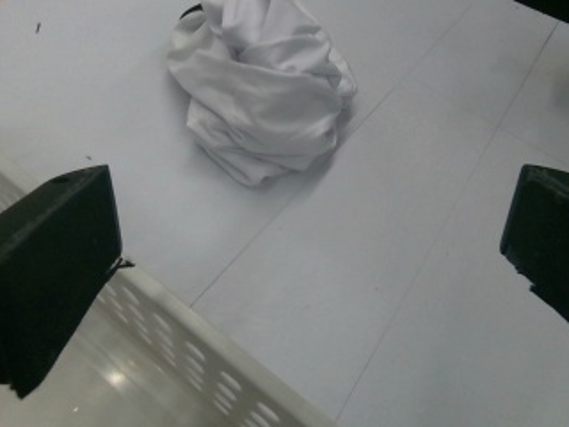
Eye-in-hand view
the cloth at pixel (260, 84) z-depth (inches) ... 8.3
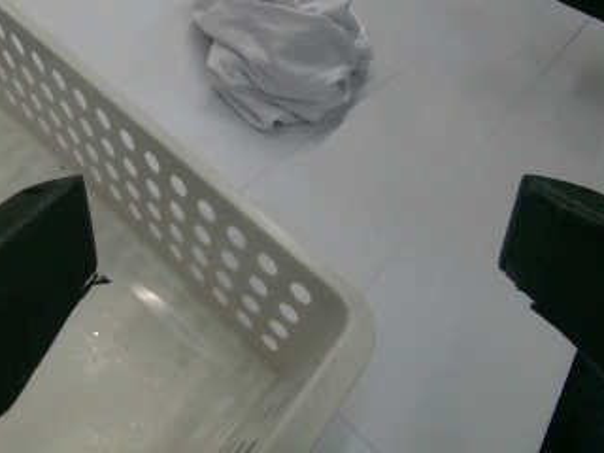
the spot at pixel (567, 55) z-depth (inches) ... 17.2
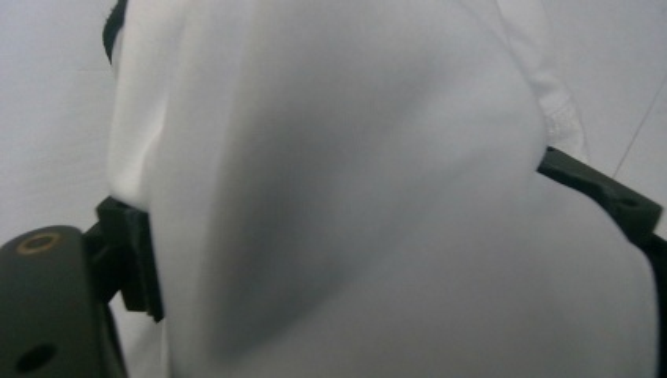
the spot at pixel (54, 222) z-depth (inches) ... 4.0
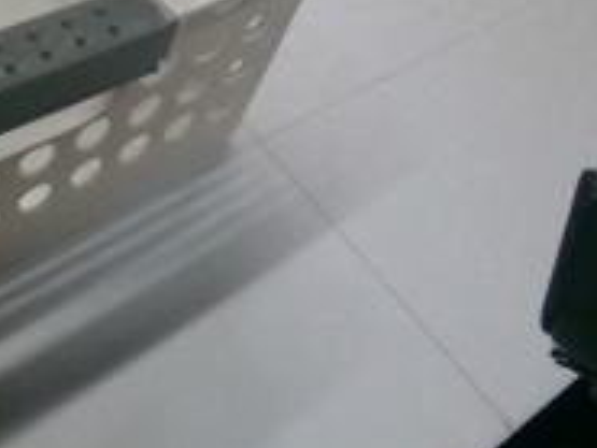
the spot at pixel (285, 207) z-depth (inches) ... 8.3
